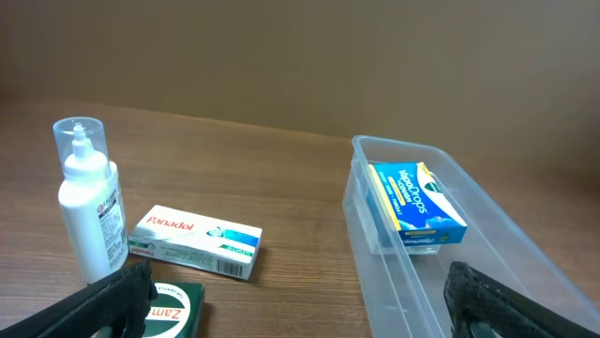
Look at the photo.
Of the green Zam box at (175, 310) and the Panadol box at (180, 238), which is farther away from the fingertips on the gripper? Panadol box
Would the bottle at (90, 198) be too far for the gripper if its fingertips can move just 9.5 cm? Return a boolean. true
